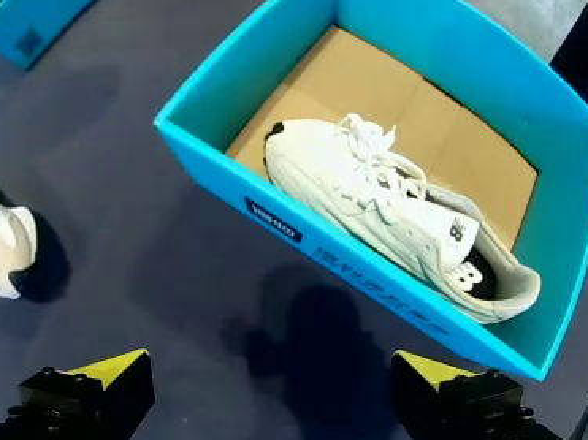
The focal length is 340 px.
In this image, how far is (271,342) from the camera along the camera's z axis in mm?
326

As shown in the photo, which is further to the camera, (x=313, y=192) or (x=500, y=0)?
(x=500, y=0)

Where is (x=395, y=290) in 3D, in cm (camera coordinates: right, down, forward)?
(7.4, 5.0, 23.1)

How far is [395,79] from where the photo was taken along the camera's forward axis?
39.3 cm

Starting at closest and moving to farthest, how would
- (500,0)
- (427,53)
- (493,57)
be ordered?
1. (493,57)
2. (427,53)
3. (500,0)

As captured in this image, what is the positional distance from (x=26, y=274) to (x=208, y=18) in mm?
417

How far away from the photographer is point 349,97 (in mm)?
384

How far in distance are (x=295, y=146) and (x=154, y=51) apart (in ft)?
0.916

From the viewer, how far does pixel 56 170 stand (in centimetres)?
35.5

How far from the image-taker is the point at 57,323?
0.315 meters

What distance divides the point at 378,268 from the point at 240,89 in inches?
8.39

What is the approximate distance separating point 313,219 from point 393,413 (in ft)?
0.849

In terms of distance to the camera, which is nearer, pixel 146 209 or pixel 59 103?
pixel 146 209

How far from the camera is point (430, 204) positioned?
0.263 metres

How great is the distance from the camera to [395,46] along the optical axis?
381mm

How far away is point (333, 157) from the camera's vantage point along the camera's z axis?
0.287 metres

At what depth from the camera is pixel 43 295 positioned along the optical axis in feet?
1.052

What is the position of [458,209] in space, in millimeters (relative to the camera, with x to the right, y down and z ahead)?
(141, -10, 260)

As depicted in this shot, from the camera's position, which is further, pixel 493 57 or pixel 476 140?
pixel 476 140

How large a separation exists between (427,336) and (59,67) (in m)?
0.640

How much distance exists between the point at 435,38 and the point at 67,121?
490 millimetres

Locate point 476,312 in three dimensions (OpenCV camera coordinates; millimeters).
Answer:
(162, 79, 256)

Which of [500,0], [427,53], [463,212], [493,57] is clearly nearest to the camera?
[463,212]
